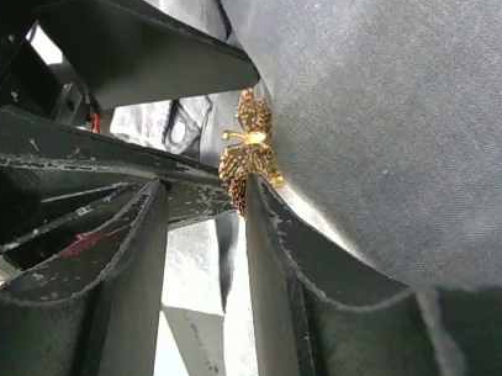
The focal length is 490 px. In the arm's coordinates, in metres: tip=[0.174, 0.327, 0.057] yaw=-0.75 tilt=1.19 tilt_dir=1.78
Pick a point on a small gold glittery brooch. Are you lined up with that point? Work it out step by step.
Small gold glittery brooch: pixel (249, 157)
Going straight down, the gripper lands at: (295, 165)
Error right in the picture ≈ -0.001 m
Error up in the picture ≈ 0.005 m
Picture right, in the arm's axes = (cos(yaw), sin(yaw)) = (cos(-0.75), sin(-0.75)) = (0.732, -0.682)
Picture up, in the arm's axes = (-sin(yaw), cos(yaw)) = (0.682, 0.732)
Move = error right × picture right + error up × picture up = -0.001 × (0.732, -0.682) + 0.005 × (0.682, 0.732) = (0.003, 0.004) m
New position = tip + move = (0.174, 0.327) + (0.003, 0.004) = (0.177, 0.331) m
Length of the move = √(0.003² + 0.004²) = 0.005 m
Lined up (within 0.02 m)? 0.005 < 0.02, so yes
